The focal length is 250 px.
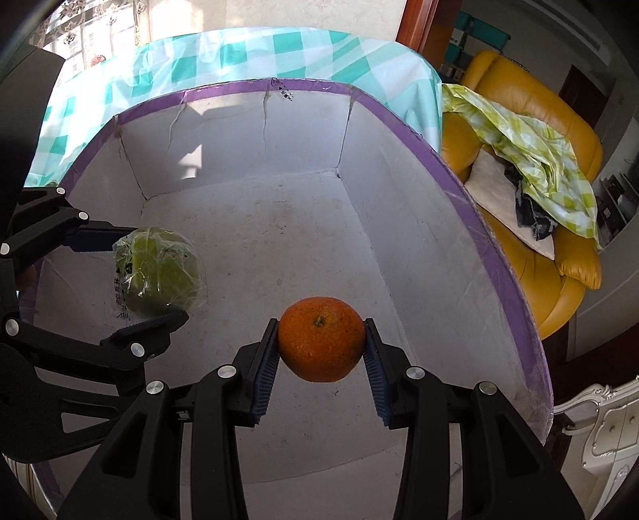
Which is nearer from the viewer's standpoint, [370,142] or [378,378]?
[378,378]

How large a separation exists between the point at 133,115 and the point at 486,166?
1.022 metres

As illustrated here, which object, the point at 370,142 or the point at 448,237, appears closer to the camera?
the point at 448,237

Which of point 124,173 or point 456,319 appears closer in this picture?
point 456,319

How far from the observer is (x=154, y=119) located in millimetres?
163

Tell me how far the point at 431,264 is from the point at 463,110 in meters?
0.943

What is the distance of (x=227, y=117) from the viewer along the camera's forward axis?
0.654ft

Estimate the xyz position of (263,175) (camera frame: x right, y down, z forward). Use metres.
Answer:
(-0.066, -0.103, 0.265)

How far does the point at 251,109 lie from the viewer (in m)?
0.202

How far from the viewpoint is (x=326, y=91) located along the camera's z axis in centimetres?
19.8

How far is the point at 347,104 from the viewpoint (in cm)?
20.8

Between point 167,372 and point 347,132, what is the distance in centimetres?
28.0

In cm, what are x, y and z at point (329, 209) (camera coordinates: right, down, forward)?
(0.9, -5.9, 25.4)

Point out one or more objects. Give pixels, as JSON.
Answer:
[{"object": "yellow armchair", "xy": [531, 100]}, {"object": "green checked cloth", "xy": [535, 152]}, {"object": "table", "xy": [256, 52]}]

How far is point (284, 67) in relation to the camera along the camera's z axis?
34.8 centimetres

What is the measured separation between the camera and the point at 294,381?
0.165 m

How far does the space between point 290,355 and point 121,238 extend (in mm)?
117

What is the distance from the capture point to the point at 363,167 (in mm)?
226
